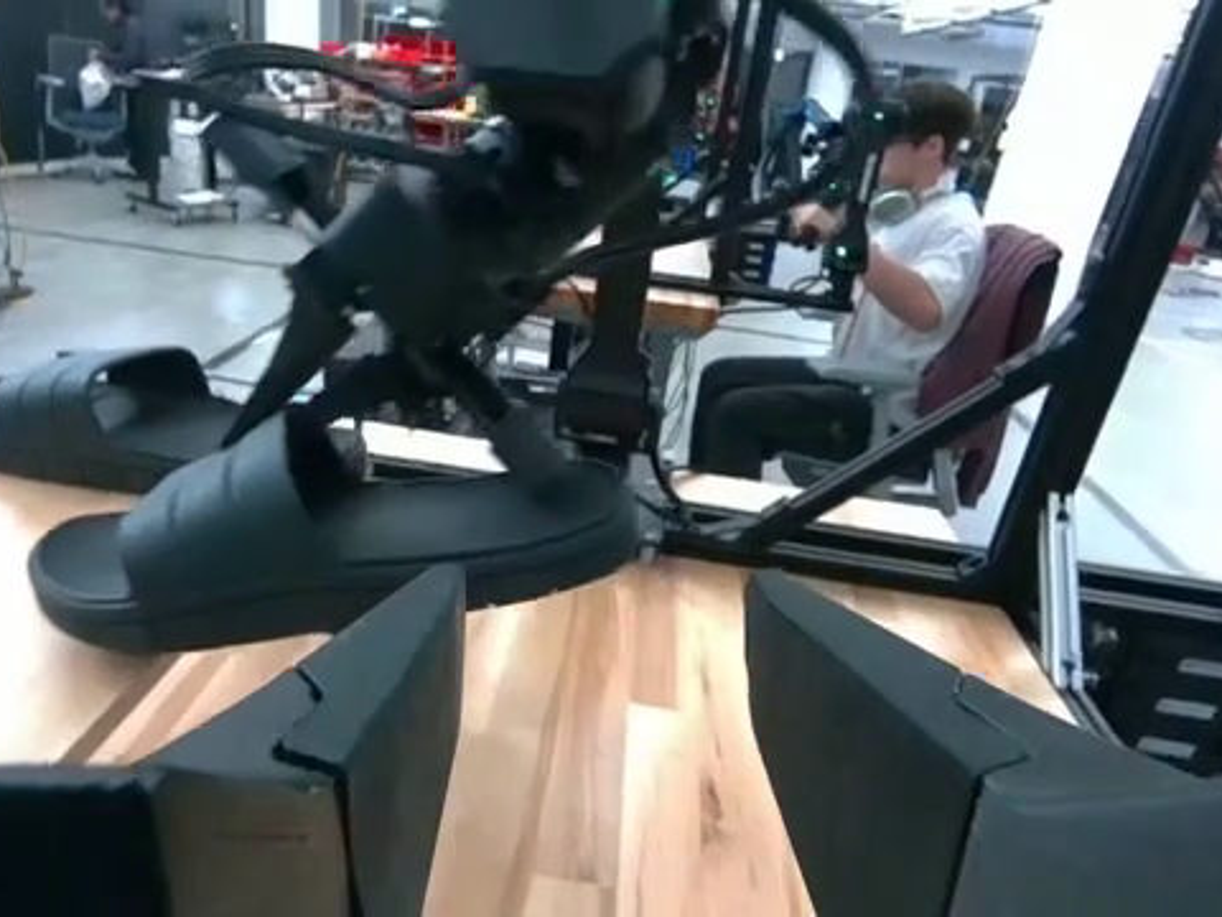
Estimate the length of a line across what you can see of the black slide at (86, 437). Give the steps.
Physical size ≈ 7.2 cm
Edges: (81, 352), (89, 484)
Apparent size = sqrt((89 - 81)^2 + (484 - 352)^2) = 132 px
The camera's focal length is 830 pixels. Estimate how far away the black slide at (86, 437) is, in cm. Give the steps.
Distance = focal length * physical size / apparent size = 830 * 7.2 / 132 = 45.3 cm
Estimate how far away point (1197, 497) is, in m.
3.00
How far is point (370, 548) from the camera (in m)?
0.30
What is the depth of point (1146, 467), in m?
3.23
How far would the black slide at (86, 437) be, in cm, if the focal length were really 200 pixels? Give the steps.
Distance = focal length * physical size / apparent size = 200 * 7.2 / 132 = 10.9 cm
